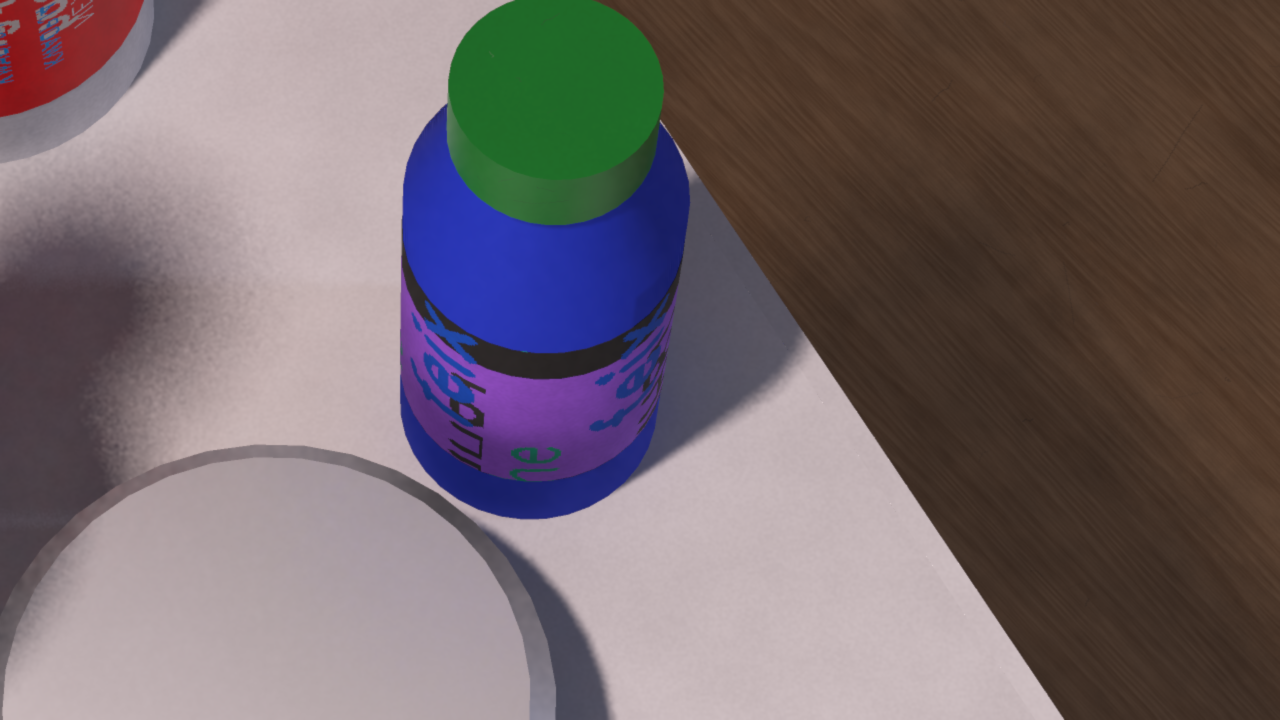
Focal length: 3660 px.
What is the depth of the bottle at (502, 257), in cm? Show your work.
True size ≈ 4.1 cm
Opposite edges: (401, 254), (681, 264)
Size in pixels = √((681 − 401)² + (264 − 254)²) = 280 px
Depth = focal length × true size / size in pixels = 3660 × 4.1 / 280 = 53.6 cm
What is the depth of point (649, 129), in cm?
50.7
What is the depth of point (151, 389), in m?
0.596
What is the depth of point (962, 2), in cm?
219.5
